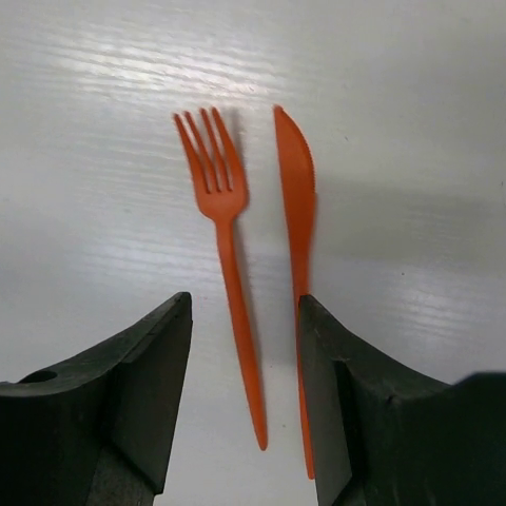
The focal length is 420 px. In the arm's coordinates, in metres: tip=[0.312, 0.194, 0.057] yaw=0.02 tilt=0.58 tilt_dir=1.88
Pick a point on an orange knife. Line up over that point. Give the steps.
Orange knife: at (296, 200)
Going straight down, the gripper lands at: (263, 265)
Error right in the picture: about 0.014 m
Error up in the picture: about 0.030 m
Picture right, in the arm's axes = (cos(yaw), sin(yaw)) = (cos(0.02), sin(0.02)) = (1.000, 0.020)
Picture up, in the arm's axes = (-sin(yaw), cos(yaw)) = (-0.020, 1.000)
Move = error right * picture right + error up * picture up = 0.014 * (1.000, 0.020) + 0.030 * (-0.020, 1.000) = (0.013, 0.030) m
Goal = tip + move = (0.312, 0.194) + (0.013, 0.030) = (0.325, 0.224) m
Distance to move = sqrt(0.013^2 + 0.030^2) = 0.033 m
Lined up before moving (within 0.02 m)? 0.033 >= 0.02, so no
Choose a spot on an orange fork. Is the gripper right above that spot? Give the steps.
Orange fork: at (229, 253)
Going straight down, the gripper lands at: (263, 265)
Error right in the picture: about -0.015 m
Error up in the picture: about 0.006 m
Picture right, in the arm's axes = (cos(yaw), sin(yaw)) = (cos(0.02), sin(0.02)) = (1.000, 0.020)
Picture up, in the arm's axes = (-sin(yaw), cos(yaw)) = (-0.020, 1.000)
Move = error right * picture right + error up * picture up = -0.015 * (1.000, 0.020) + 0.006 * (-0.020, 1.000) = (-0.015, 0.006) m
Goal = tip + move = (0.312, 0.194) + (-0.015, 0.006) = (0.297, 0.200) m
Distance to move = sqrt((-0.015)^2 + 0.006^2) = 0.016 m
Lined up (within 0.02 m)? 0.016 < 0.02, so yes
